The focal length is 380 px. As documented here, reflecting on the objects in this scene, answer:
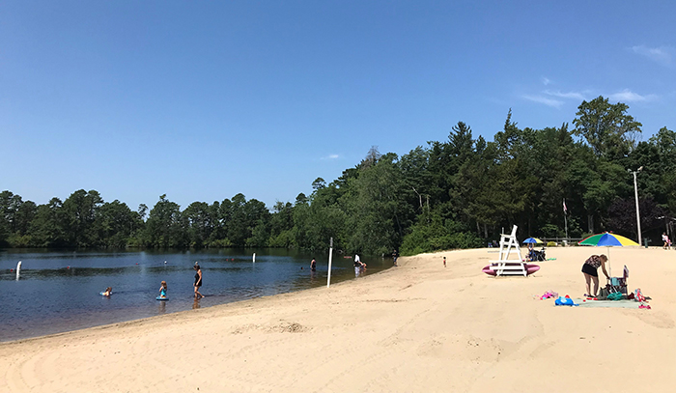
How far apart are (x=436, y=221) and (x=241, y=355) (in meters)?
54.1

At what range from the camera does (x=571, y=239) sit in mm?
49375

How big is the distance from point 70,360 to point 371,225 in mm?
51946

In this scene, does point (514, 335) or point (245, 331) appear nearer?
point (514, 335)

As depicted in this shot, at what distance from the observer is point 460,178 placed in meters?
58.8

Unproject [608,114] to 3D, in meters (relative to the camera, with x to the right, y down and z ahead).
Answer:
(56.35, -17.07, 78.25)

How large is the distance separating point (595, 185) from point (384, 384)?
5956 centimetres

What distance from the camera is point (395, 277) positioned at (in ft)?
89.8

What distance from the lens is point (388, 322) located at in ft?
33.8

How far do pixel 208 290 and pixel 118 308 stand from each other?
24.7 ft

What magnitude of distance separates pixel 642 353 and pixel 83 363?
1126cm

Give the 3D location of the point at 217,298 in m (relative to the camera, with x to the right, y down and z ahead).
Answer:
(-7.21, 6.14, 22.55)

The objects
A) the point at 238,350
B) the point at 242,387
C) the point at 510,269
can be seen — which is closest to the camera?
the point at 242,387

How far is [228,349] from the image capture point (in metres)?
8.48

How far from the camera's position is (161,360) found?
801cm

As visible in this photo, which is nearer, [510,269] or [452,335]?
[452,335]

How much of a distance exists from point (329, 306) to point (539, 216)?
2059 inches

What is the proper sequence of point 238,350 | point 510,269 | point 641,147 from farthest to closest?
point 641,147
point 510,269
point 238,350

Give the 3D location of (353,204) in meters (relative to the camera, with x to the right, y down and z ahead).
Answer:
(2.80, 1.36, 66.00)

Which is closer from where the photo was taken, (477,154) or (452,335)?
(452,335)

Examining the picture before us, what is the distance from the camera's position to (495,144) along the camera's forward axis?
3046 inches

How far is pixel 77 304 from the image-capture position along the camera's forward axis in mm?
20703

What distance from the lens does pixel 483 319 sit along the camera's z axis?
10.1 meters
